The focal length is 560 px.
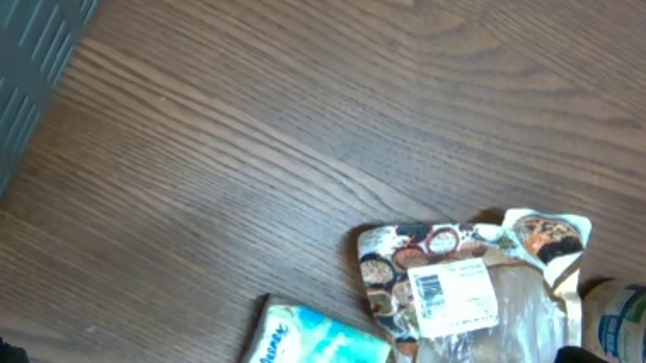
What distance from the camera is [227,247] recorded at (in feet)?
1.09

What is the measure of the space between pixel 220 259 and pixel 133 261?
0.05 meters

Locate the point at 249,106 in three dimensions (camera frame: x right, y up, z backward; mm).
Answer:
(-46, 46, -339)

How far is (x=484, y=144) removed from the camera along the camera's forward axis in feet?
1.24

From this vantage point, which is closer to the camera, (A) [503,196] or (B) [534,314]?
(B) [534,314]

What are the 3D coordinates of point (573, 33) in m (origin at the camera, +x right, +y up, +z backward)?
(0.174, 0.104, -0.398)

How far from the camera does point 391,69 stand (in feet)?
1.19

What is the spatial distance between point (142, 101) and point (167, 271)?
103 mm

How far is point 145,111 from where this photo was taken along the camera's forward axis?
0.32 metres

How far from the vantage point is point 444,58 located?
373 millimetres

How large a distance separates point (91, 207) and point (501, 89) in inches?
10.83

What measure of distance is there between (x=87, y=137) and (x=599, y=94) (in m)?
0.34

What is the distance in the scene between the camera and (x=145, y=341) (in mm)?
318

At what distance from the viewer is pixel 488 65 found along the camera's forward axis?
380 millimetres

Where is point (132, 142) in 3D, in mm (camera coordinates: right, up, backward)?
(-114, 23, -321)

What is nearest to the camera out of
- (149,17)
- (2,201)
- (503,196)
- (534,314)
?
(2,201)

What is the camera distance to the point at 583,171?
39.4cm

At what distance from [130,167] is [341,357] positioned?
0.16 metres

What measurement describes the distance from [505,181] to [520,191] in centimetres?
1.3

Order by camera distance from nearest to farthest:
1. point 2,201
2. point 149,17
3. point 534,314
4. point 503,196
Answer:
point 2,201 → point 149,17 → point 534,314 → point 503,196

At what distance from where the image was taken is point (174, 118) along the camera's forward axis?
0.33 m

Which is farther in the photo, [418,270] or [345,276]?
[345,276]

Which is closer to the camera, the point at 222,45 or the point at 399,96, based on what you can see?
the point at 222,45
